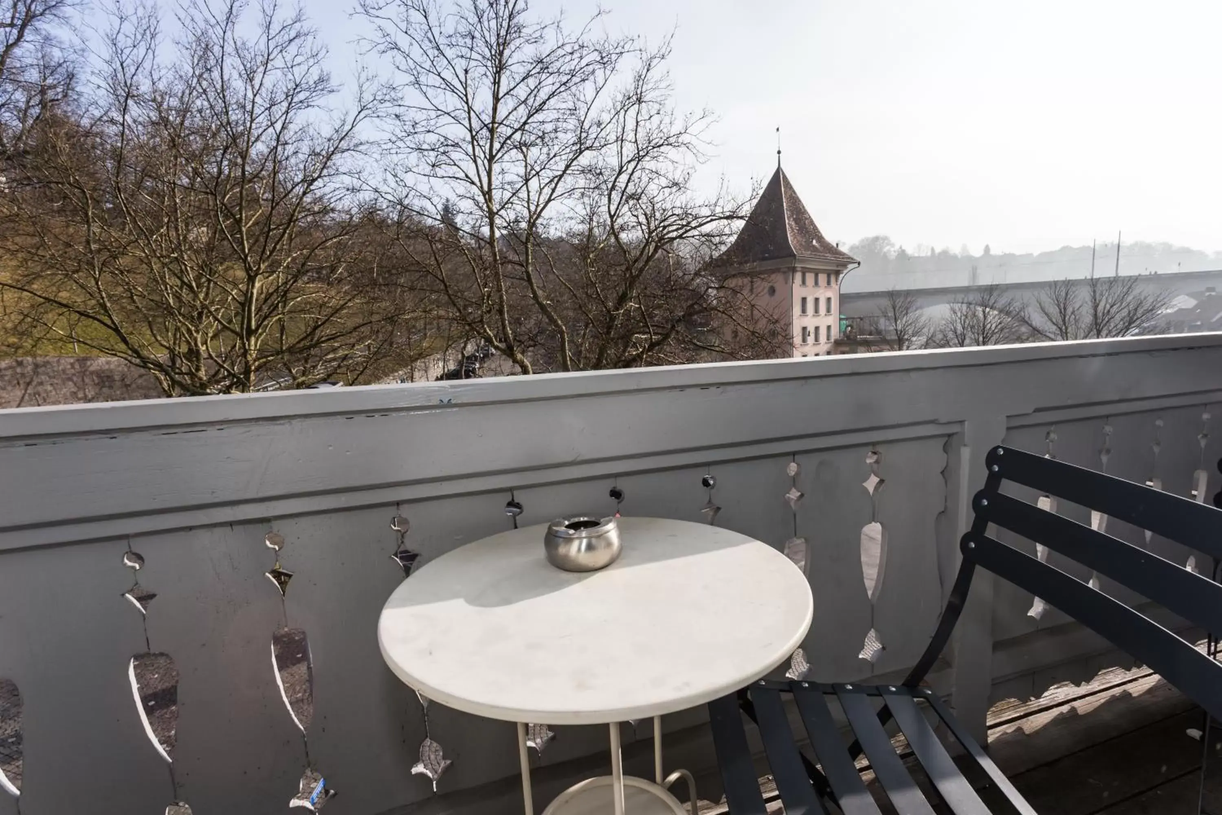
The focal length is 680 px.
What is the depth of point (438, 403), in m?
1.143
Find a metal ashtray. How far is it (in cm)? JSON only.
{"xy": [582, 542], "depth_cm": 101.6}
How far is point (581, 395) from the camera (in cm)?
120.9
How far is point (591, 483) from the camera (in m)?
1.268
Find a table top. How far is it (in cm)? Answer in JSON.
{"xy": [594, 623], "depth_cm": 90.6}
